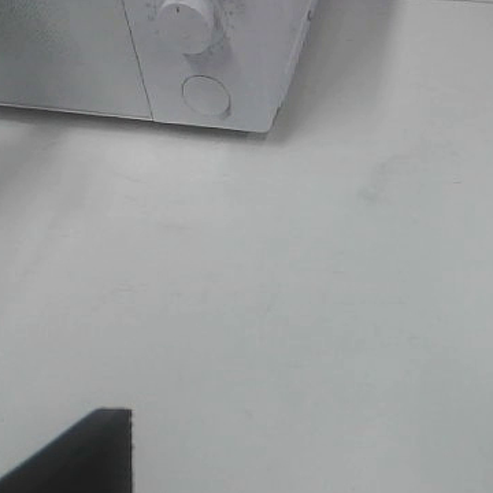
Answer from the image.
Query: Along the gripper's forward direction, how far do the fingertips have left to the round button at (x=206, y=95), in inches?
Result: 16.4 in along the approach axis.
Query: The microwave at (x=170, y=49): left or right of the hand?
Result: Going by the photo, left.
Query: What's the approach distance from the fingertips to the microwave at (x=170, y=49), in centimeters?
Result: I'd say 40.3 cm.
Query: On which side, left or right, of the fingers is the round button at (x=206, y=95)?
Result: Left, no doubt.
